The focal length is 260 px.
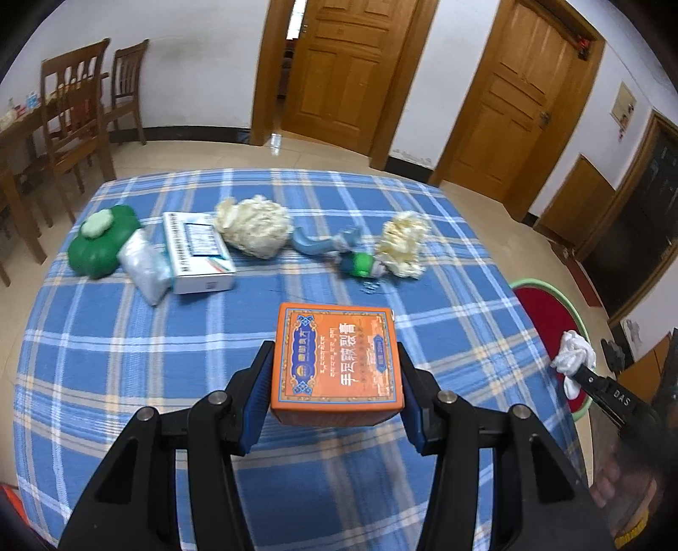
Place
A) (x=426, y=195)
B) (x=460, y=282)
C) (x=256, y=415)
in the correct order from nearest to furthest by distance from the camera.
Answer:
(x=256, y=415), (x=460, y=282), (x=426, y=195)

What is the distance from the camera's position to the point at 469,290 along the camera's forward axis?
0.258 m

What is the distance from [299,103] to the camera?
168.0 centimetres

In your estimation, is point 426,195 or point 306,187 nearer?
point 306,187

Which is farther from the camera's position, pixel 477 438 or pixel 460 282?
pixel 460 282

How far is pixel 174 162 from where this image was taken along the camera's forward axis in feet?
4.374

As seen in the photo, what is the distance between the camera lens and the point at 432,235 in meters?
0.308

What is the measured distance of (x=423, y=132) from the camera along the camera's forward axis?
1.454 m

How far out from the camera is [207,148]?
1504 mm

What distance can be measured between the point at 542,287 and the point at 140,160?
2.159 meters

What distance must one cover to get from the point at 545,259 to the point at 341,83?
79.94 inches

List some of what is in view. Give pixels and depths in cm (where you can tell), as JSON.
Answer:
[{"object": "bin", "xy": [547, 314], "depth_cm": 35.3}, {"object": "green pouch", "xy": [102, 246]}, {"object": "clear plastic bag", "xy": [146, 265]}, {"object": "blue checked tablecloth", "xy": [127, 360], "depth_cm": 13.9}, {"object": "blue strap", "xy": [322, 244], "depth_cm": 22.5}, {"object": "white box", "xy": [199, 254], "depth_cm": 18.3}]

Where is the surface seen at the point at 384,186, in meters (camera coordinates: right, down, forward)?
(0.073, -0.140, 0.367)

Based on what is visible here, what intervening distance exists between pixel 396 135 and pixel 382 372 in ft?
5.796

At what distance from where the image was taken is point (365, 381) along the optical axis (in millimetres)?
85

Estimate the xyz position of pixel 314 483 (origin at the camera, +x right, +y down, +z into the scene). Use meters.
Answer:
(-0.013, 0.122, 0.122)

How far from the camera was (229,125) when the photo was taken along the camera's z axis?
1.501m

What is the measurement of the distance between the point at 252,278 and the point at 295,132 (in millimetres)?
2052
